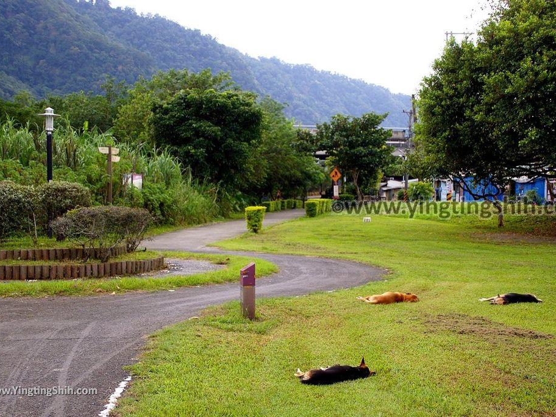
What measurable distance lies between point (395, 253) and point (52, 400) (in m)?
13.1

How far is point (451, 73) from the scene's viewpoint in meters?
20.4

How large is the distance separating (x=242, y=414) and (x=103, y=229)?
23.7ft

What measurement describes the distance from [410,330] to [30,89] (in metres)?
67.6

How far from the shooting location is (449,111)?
788 inches

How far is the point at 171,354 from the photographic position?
17.8 feet

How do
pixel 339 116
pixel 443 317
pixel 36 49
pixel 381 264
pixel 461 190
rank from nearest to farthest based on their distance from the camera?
pixel 443 317 < pixel 381 264 < pixel 339 116 < pixel 461 190 < pixel 36 49

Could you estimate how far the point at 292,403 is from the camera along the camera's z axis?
426 centimetres

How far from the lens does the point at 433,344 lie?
5779 mm

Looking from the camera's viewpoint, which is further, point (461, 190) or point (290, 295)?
point (461, 190)

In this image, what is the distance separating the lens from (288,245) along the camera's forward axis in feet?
61.1

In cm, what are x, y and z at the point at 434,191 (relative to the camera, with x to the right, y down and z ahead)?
(1541, -170, 5392)

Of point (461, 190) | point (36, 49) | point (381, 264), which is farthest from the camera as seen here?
point (36, 49)

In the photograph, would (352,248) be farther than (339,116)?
No

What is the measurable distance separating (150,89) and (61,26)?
41793 mm

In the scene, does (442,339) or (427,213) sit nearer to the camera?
(442,339)

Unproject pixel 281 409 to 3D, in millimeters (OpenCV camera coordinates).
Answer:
(30, 1516, 4145)

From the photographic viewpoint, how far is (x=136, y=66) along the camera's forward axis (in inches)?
2900

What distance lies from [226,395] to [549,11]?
57.6 ft

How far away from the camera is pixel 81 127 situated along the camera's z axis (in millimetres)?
44982

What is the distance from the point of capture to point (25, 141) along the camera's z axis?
63.4 ft

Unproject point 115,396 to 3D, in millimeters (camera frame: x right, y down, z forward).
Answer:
(-1307, 1513, 4417)

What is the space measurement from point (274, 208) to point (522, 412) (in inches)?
1534
